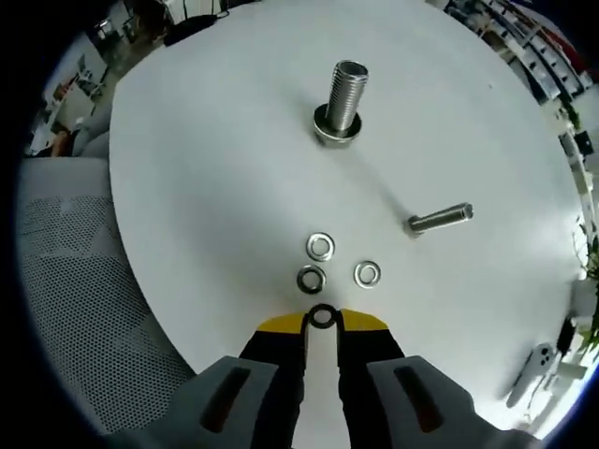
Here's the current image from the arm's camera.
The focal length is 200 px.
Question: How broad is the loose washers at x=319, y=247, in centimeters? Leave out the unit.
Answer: 1.9

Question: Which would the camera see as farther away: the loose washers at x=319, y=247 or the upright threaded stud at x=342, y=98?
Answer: loose washers

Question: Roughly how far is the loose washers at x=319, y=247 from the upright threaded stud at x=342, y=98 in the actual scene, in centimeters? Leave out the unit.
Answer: 9.6

